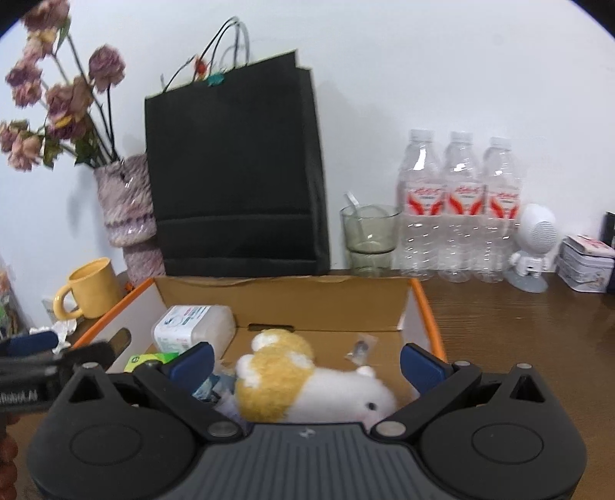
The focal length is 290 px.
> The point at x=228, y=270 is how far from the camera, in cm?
Looks like 40.2 centimeters.
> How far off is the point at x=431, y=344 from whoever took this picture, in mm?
Maybe 197 millimeters.
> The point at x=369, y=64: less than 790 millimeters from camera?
Yep
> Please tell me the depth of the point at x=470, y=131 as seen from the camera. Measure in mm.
Roughly 342 millimeters.
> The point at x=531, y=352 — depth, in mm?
About 249 millimeters.
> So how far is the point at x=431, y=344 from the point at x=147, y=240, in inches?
That's roughly 18.0 inches.
